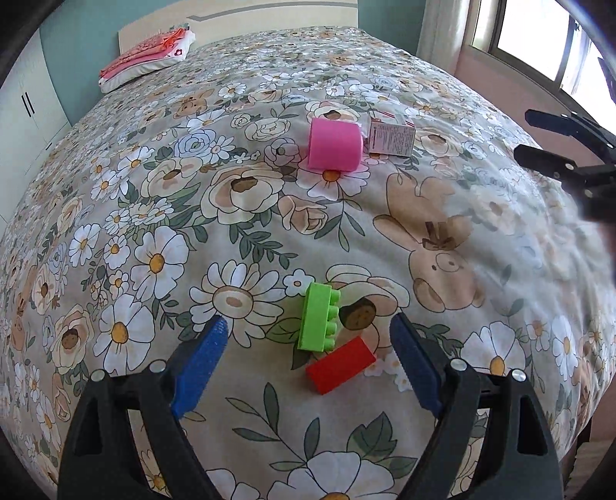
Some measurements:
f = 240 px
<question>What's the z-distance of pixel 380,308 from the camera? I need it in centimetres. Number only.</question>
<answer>16.2</answer>
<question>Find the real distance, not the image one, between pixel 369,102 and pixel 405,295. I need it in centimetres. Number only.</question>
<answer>35.1</answer>
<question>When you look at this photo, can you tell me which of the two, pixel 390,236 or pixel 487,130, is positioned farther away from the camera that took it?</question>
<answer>pixel 487,130</answer>
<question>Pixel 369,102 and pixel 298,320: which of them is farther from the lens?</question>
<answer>pixel 369,102</answer>
